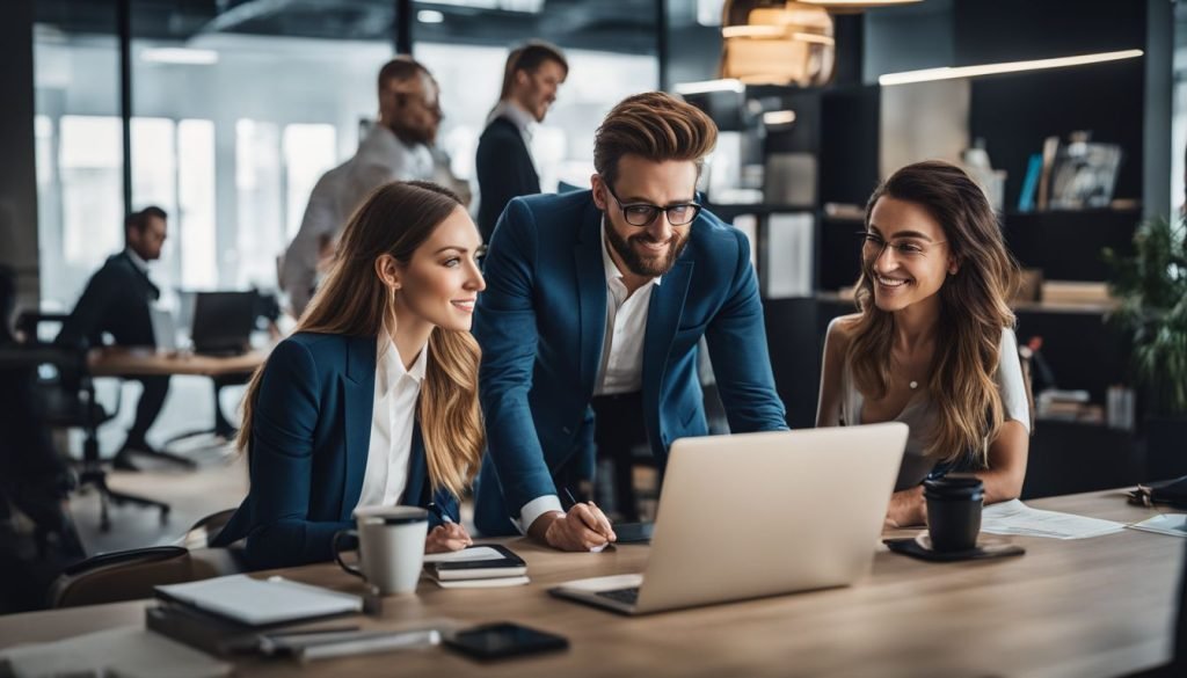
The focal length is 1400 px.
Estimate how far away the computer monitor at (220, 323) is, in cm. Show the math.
Opposite edges: (191, 323), (255, 323)
Real span across the view ≈ 28.4 cm
Span in the image = 255 - 191 = 64 px
Distance from the camera = focal length * real span / span in the image = 1400 * 28.4 / 64 = 621.2 cm
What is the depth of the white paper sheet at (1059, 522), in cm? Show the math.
Opposite edges: (982, 514), (1126, 525)
Real span across the view ≈ 25.3 cm
Span in the image = sqrt((1126 - 982)^2 + (525 - 514)^2) = 144 px
Distance from the camera = focal length * real span / span in the image = 1400 * 25.3 / 144 = 246.0 cm
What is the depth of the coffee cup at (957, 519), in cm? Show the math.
Opposite edges: (954, 475), (954, 553)
Real span across the view ≈ 12.0 cm
Span in the image = 553 - 475 = 78 px
Distance from the camera = focal length * real span / span in the image = 1400 * 12.0 / 78 = 215.4 cm
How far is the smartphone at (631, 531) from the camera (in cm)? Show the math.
Opposite edges: (613, 531), (652, 531)
Real span across the view ≈ 6.5 cm
Span in the image = 652 - 613 = 39 px
Distance from the camera = focal length * real span / span in the image = 1400 * 6.5 / 39 = 233.3 cm
